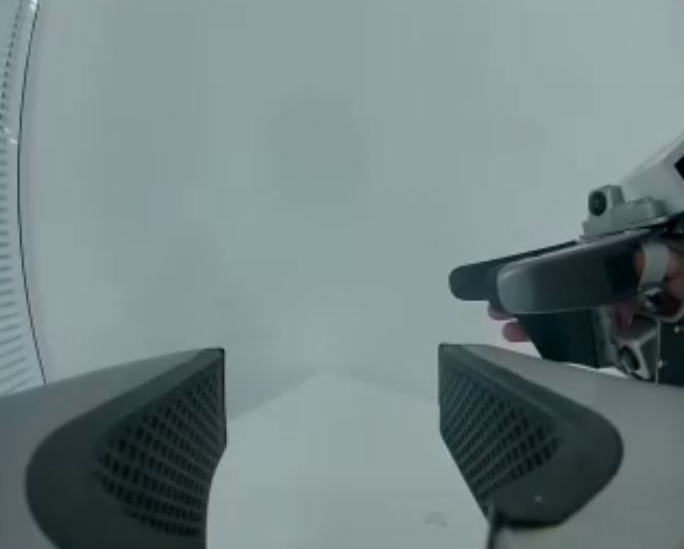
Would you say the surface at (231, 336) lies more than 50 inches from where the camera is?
No.

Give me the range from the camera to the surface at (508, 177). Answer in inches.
31 inches.

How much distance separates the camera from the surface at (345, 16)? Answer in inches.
27 inches.

